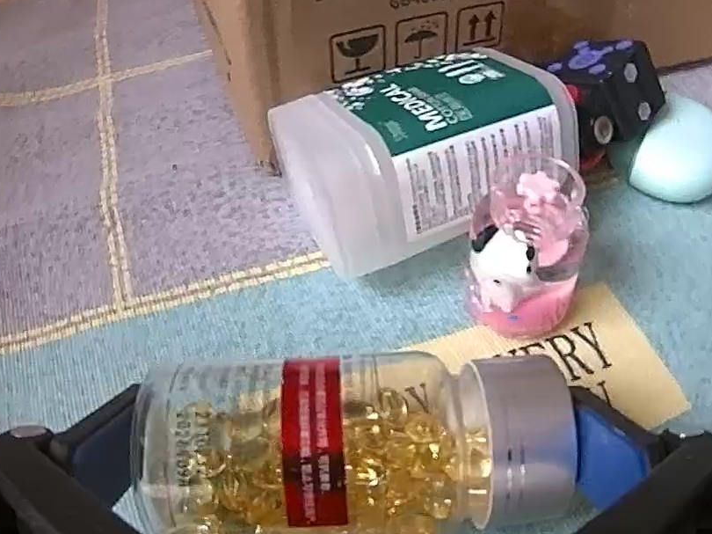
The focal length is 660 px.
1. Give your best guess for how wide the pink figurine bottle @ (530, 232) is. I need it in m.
0.031 meters
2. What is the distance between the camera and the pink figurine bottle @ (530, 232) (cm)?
16.7 centimeters
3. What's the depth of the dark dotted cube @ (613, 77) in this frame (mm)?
208 millimeters
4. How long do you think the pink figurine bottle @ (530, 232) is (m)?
0.052 meters
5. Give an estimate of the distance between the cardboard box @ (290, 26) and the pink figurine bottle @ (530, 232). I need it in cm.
9.8 centimeters
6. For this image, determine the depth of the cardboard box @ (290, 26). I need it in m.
0.198 meters
